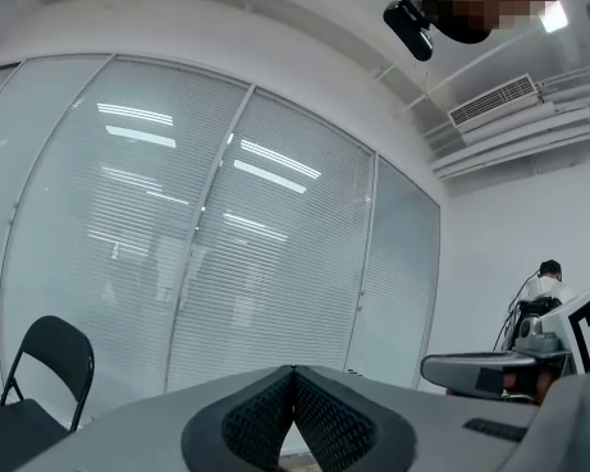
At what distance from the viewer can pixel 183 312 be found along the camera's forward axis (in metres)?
0.82

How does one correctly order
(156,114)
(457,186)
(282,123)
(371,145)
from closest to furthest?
(156,114), (282,123), (371,145), (457,186)

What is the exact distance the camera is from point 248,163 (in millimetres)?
1120

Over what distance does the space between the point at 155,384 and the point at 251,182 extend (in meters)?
1.22

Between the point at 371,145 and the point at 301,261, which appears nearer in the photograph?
the point at 301,261

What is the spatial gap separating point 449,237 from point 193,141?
268.9 centimetres

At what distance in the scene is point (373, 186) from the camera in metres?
1.52

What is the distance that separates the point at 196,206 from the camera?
0.94 meters

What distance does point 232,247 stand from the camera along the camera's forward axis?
98.8 centimetres

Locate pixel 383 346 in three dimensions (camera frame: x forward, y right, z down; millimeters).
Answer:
(1294, 714, 852)

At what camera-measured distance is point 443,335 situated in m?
1.61

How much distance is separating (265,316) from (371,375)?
3.346 ft

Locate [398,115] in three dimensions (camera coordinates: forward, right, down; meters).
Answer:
(1.986, 1.181, -1.435)

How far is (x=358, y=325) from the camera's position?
122.0 cm

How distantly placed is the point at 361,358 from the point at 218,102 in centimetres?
200.0

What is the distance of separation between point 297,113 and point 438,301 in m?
2.20

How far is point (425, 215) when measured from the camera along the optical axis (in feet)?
6.00

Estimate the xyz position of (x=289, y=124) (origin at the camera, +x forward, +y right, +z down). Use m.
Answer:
(1.305, -0.034, -0.786)

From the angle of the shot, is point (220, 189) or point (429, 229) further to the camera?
point (429, 229)

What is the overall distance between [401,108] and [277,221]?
2.27 meters

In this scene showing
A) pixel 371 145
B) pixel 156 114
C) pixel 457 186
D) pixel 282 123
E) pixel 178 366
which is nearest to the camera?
pixel 178 366

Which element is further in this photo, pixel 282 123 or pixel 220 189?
pixel 282 123

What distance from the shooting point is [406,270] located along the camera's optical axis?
153.9 centimetres
